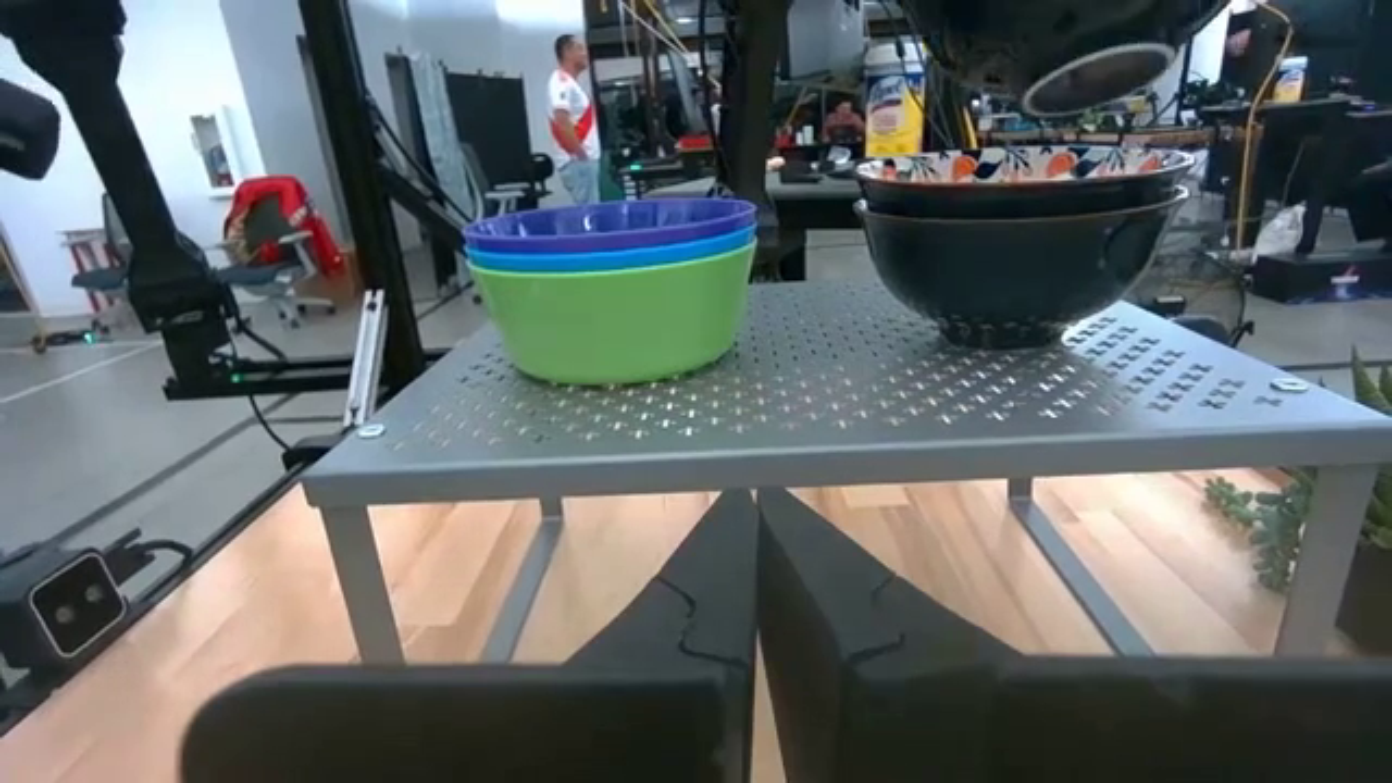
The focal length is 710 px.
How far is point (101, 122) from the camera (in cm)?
66.8
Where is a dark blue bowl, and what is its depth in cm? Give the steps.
Location: (514, 238)
Endpoints: (465, 236), (756, 217)
Span in the image = √((756 − 465)² + (236 − 217)²) = 292 px
Physical span ≈ 10.8 cm
Depth = focal length × physical span ÷ span in the image = 710 × 10.8 ÷ 292 = 26.3 cm
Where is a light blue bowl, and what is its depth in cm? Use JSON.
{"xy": [668, 253], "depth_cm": 24.1}
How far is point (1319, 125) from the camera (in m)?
3.437
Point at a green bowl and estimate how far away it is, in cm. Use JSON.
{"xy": [631, 325], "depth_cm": 24.9}
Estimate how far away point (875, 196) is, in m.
0.257
